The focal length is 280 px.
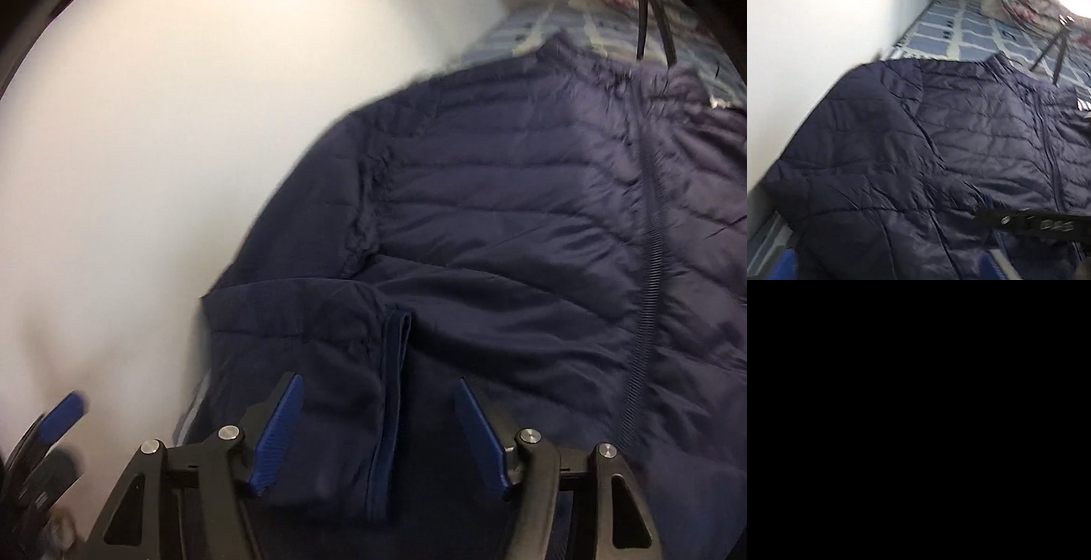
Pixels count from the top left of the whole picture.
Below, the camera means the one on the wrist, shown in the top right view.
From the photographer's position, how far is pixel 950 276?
0.775 feet

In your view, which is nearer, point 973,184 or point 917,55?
point 973,184

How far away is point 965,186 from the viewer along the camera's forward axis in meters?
0.32

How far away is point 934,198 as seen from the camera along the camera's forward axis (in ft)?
0.99

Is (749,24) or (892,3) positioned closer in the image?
(749,24)

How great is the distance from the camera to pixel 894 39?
75.6cm

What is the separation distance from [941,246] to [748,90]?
0.797ft

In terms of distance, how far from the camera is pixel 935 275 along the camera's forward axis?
23.7cm

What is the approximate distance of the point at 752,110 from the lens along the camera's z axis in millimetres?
248

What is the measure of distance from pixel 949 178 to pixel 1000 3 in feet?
3.52

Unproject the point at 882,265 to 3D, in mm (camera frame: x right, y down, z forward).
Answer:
(-32, 114, 236)

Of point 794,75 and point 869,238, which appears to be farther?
point 794,75

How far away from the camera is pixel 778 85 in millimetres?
283

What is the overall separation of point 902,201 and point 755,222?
7.09 inches

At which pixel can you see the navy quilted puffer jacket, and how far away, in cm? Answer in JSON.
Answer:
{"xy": [997, 145], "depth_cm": 40.9}

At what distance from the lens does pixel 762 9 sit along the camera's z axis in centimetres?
21.7

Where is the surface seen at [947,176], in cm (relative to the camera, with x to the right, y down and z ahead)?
(3.4, 4.2, 33.0)

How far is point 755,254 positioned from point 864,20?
0.44m
